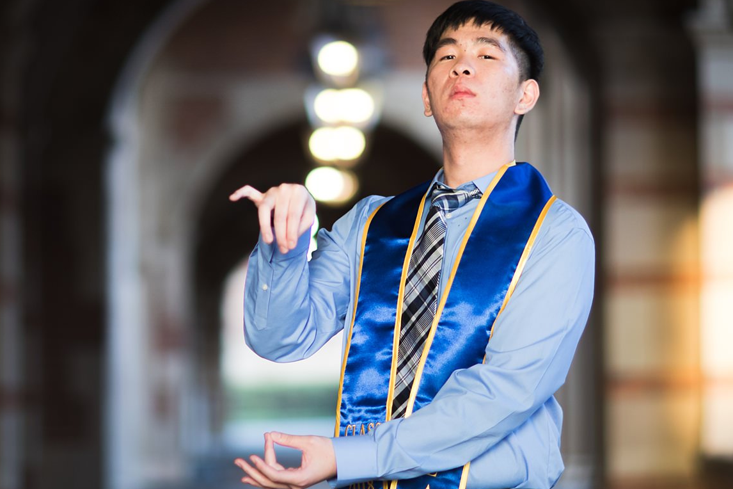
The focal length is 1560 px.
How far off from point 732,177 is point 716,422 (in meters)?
1.59

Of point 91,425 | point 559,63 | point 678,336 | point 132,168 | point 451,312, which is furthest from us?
point 132,168

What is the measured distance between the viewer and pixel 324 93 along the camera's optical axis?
14.8m

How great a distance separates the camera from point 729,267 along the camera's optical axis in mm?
10271

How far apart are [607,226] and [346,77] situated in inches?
155

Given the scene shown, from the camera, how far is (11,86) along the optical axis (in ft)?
33.5

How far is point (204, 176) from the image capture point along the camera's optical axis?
24.3 m

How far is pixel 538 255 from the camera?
2.42 metres

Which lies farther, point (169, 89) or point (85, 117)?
point (169, 89)

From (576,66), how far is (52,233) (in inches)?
207

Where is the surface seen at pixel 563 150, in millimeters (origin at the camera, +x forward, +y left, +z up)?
(19424, -2429, 1169)

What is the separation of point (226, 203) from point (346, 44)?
20.2 m

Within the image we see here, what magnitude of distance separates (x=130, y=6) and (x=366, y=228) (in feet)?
41.1

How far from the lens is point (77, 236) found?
1444cm

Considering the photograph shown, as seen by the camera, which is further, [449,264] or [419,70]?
[419,70]

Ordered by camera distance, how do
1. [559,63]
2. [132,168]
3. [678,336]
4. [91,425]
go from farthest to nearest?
1. [132,168]
2. [559,63]
3. [91,425]
4. [678,336]

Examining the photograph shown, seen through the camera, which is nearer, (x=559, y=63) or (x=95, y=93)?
(x=95, y=93)

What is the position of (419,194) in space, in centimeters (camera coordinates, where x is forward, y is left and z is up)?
(262, -9, 8)

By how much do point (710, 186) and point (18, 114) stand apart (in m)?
4.67

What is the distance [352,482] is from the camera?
7.81 ft

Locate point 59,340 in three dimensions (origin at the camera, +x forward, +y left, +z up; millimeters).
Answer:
(14449, 2869, -902)

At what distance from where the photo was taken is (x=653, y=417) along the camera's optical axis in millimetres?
10443

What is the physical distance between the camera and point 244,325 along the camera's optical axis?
2574 millimetres
